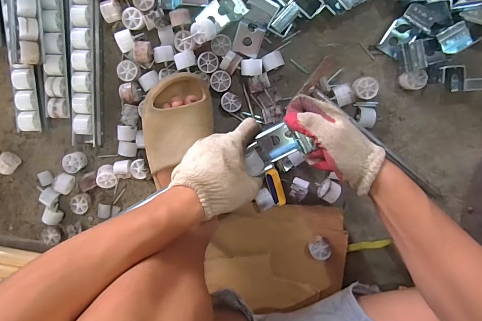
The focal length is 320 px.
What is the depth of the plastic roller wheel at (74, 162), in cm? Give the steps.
Endpoints: (61, 162), (87, 162)
Actual span ≈ 4.8 cm
Span in the image = 87 - 61 = 26 px
Depth = focal length × actual span / span in the image = 320 × 4.8 / 26 = 59.1 cm
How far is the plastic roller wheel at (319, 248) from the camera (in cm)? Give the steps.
Endpoints: (319, 235), (319, 261)
Actual span ≈ 4.4 cm
Span in the image = 261 - 235 = 26 px
Depth = focal length × actual span / span in the image = 320 × 4.4 / 26 = 54.2 cm
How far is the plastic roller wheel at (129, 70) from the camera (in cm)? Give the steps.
Endpoints: (116, 70), (140, 70)
Actual span ≈ 4.1 cm
Span in the image = 140 - 116 = 24 px
Depth = focal length × actual span / span in the image = 320 × 4.1 / 24 = 54.7 cm
